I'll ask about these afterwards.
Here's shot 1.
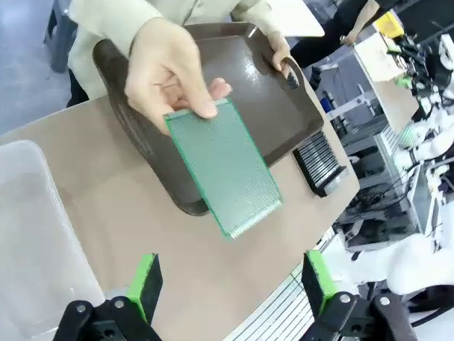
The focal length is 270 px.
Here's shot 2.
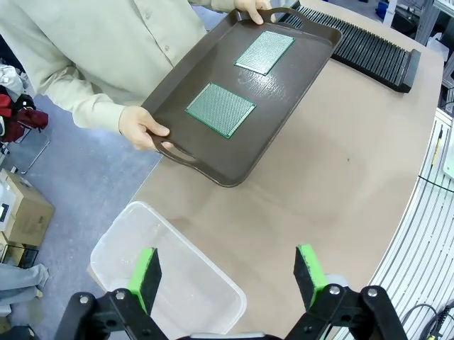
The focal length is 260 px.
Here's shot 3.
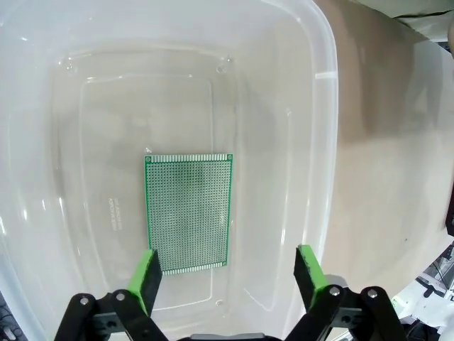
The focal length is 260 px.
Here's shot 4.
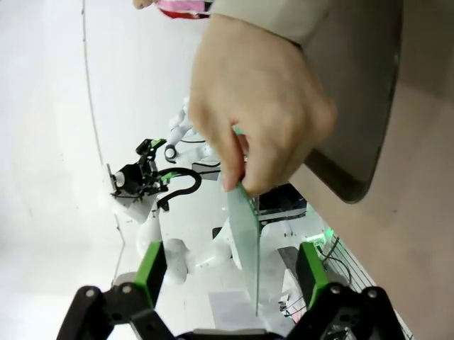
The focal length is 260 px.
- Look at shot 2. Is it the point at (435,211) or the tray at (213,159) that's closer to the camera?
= tray at (213,159)
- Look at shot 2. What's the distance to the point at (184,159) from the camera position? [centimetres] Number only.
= 42.9
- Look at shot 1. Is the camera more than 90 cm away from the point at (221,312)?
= Nope
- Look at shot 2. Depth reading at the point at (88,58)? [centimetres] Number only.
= 44.4
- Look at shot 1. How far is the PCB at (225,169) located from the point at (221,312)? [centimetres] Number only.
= 43.2
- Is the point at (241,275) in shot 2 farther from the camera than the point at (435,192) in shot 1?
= Nope
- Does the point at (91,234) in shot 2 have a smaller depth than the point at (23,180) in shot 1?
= Nope
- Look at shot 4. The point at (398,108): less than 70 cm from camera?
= Yep
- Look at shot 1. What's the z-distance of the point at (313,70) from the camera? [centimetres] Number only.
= 267.1
